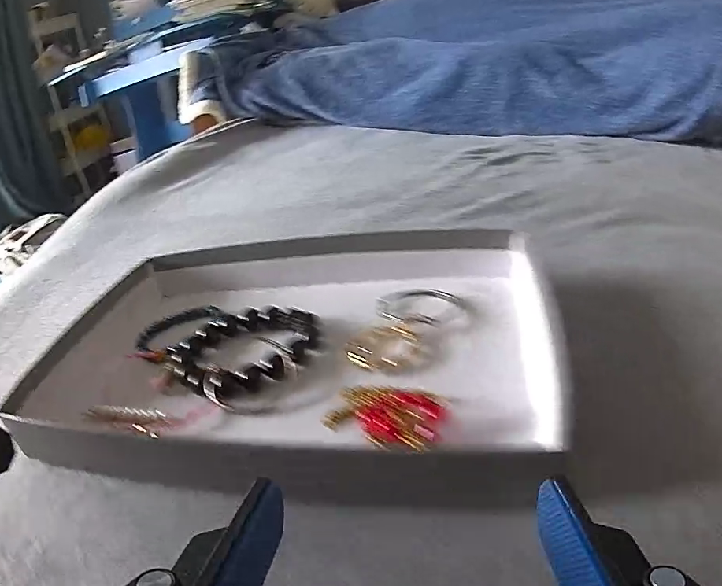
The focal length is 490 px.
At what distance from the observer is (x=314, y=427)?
0.745 ft

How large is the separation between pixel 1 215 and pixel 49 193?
0.287 metres

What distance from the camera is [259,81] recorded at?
1021mm

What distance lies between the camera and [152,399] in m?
0.266

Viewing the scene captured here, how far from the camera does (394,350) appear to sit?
0.268 m

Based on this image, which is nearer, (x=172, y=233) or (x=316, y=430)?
(x=316, y=430)

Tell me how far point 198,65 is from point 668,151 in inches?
38.53

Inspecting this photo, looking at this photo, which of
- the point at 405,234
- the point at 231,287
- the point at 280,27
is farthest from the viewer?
the point at 280,27

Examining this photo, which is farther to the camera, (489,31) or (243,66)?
(243,66)

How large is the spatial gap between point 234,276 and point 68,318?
18.1 centimetres

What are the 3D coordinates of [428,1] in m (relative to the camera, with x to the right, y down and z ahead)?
(0.151, -0.755, 1.073)

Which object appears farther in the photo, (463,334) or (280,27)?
(280,27)

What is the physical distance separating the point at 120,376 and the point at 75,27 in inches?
92.18

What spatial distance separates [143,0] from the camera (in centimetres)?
152.7

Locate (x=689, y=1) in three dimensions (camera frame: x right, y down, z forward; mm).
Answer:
(647, -650, 703)

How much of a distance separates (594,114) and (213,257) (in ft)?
2.451

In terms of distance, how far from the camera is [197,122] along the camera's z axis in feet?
3.489

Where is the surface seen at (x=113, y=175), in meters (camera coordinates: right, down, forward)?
(-1.181, -0.595, 2.066)

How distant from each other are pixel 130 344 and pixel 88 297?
0.475 ft

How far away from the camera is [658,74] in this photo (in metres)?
0.713

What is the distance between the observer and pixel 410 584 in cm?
14.9

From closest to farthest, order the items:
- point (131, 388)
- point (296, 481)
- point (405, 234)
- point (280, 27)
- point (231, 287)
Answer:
point (296, 481) < point (131, 388) < point (405, 234) < point (231, 287) < point (280, 27)

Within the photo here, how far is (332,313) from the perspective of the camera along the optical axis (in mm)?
316
